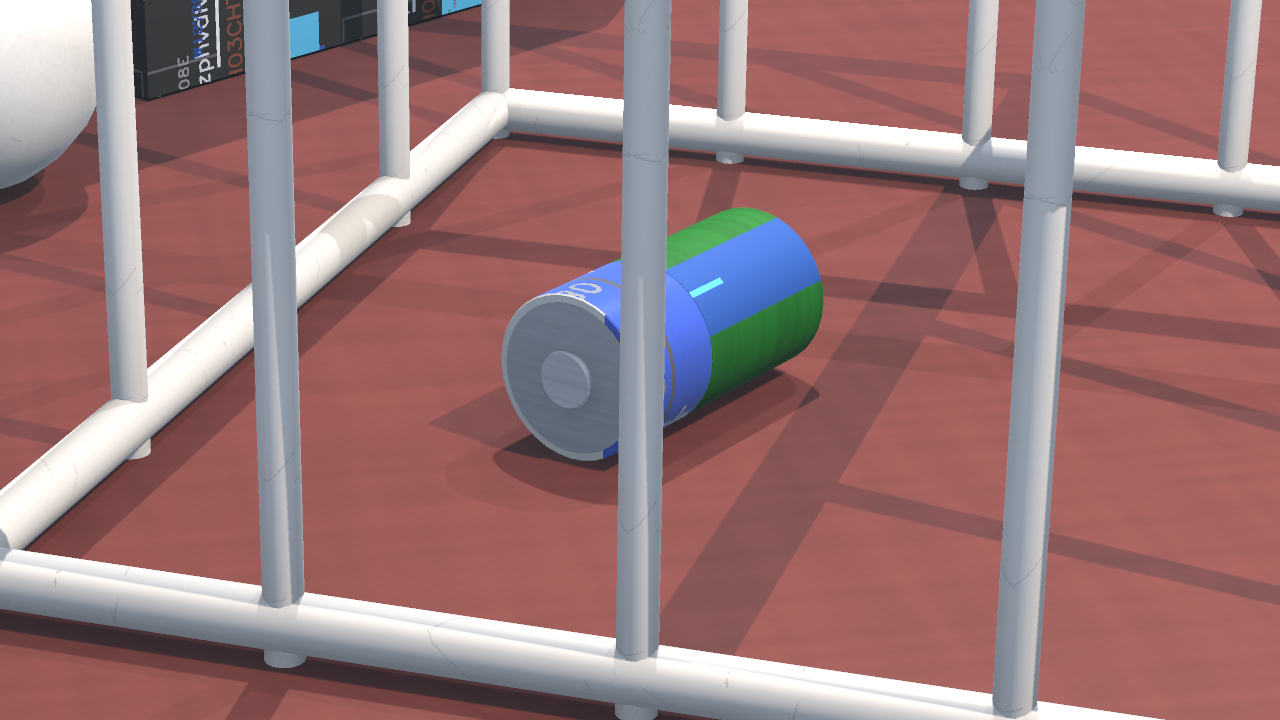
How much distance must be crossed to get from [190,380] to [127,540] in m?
0.043

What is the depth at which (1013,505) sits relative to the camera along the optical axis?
370mm

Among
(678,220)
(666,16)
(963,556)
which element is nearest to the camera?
(666,16)

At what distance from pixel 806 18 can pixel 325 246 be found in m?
0.201

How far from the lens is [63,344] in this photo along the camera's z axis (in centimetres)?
51.2

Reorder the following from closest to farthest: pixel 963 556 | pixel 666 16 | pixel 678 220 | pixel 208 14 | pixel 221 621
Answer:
pixel 666 16 → pixel 221 621 → pixel 963 556 → pixel 678 220 → pixel 208 14

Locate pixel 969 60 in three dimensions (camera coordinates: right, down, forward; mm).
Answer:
(61, -55, 584)

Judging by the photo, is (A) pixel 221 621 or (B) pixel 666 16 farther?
(A) pixel 221 621

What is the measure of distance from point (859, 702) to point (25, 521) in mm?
122

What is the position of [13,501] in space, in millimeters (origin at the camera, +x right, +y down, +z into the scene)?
(-86, 19, 432)

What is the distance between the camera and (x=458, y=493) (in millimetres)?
459

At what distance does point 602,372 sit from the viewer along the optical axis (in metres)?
0.463

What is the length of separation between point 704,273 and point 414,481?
0.055 m

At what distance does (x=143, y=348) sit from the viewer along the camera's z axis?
18.29 inches

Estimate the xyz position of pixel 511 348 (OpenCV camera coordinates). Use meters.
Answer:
(-0.019, -0.002, 0.472)

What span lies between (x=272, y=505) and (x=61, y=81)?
182 millimetres

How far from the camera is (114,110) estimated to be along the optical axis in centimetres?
44.9

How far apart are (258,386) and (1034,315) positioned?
3.89 inches

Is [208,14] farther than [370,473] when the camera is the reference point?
Yes

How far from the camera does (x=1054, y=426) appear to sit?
36.7 centimetres

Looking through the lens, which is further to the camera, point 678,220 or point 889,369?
point 678,220

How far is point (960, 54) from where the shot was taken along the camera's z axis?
67.7 centimetres

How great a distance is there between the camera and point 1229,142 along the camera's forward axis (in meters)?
0.575
